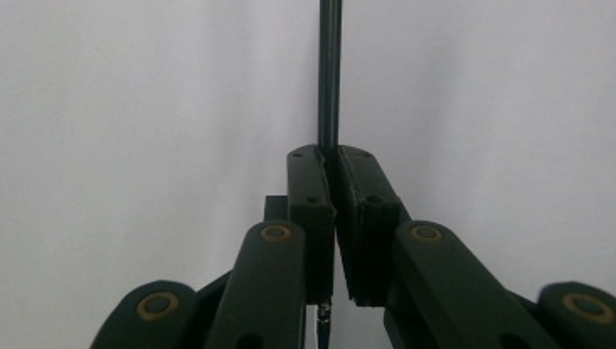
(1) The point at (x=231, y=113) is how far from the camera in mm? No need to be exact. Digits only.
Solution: 137
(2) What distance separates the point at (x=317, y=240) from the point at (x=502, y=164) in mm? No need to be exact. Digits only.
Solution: 109
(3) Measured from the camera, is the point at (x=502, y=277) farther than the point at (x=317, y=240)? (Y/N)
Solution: Y
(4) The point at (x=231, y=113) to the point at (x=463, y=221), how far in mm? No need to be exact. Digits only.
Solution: 105
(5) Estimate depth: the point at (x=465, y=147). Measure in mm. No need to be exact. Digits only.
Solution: 152
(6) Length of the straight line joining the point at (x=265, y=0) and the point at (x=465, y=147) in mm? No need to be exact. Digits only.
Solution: 98
